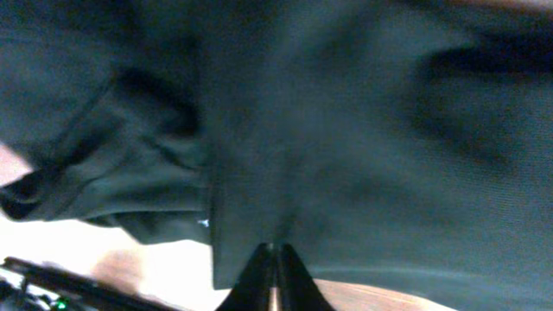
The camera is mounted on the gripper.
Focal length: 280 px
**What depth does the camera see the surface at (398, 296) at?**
about 20.8 centimeters

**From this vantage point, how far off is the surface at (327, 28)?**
about 11.9 centimeters

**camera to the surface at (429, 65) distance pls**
about 11.7 centimeters

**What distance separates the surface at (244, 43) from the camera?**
about 13.2 centimeters

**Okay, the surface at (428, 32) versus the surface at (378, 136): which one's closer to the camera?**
the surface at (428, 32)

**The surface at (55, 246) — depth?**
about 39.2 centimeters

